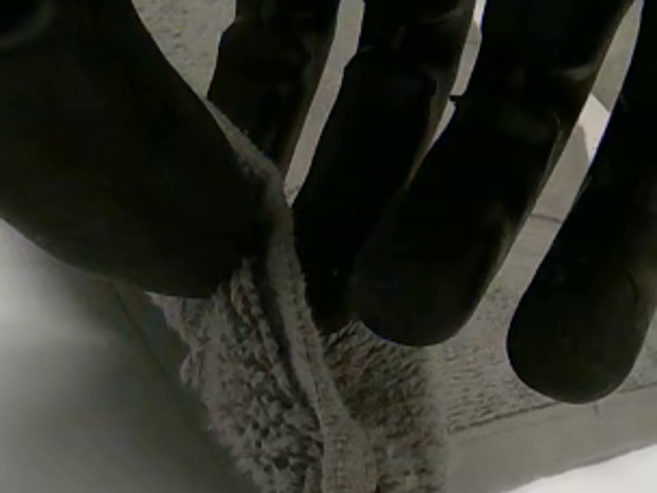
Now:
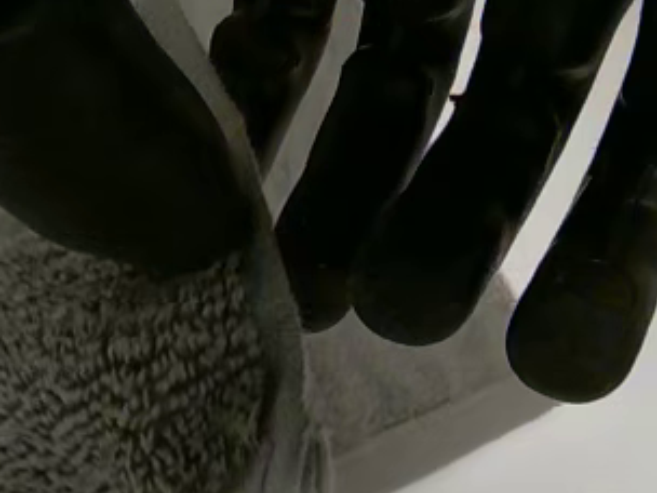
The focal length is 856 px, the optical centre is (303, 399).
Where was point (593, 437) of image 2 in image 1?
out of view
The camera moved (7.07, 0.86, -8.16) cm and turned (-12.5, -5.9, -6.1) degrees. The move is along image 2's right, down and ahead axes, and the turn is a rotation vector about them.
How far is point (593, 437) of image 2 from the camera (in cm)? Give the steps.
Match in image 1: out of view, so can't triangulate
Depth by eye ≈ 36.4 cm
